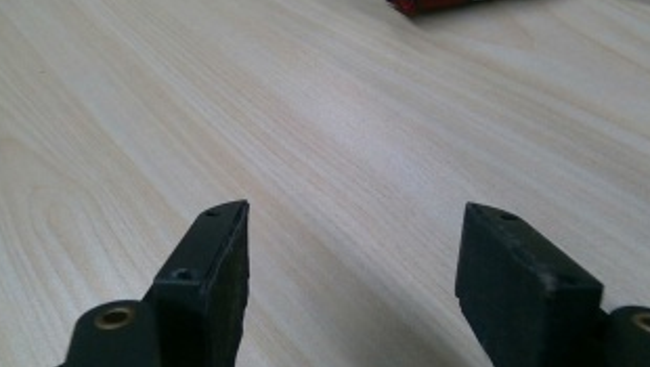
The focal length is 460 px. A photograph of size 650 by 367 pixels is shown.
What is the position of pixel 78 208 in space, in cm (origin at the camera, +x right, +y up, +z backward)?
(-9.5, -1.0, -17.2)

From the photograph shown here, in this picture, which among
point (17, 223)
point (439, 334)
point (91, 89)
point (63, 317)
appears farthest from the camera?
point (91, 89)

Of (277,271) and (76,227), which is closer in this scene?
(277,271)

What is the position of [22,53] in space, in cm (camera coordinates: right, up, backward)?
(-15.1, 6.5, -22.3)

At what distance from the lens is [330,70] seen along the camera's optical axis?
18.0 centimetres

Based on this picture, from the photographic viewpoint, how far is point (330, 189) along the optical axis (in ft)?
0.512

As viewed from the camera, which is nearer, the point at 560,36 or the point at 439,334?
the point at 439,334

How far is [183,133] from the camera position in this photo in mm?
180

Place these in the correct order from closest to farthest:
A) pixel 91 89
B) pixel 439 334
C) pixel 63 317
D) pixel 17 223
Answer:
pixel 439 334, pixel 63 317, pixel 17 223, pixel 91 89

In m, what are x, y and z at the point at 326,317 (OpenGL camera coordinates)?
(0.000, -0.040, -0.136)

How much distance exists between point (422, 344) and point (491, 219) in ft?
0.182

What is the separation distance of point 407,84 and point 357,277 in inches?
2.94

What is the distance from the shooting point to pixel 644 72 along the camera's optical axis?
15.5cm

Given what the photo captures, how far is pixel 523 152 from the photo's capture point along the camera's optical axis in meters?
0.149

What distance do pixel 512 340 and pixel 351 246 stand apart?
0.072 meters

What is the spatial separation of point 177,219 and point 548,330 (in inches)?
5.02

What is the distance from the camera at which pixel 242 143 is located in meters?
0.172

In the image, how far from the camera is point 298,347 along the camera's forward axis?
133 millimetres

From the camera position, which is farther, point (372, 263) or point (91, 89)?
point (91, 89)

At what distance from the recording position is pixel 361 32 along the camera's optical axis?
7.33 inches

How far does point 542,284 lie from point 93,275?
0.477 ft

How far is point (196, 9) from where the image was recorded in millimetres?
212
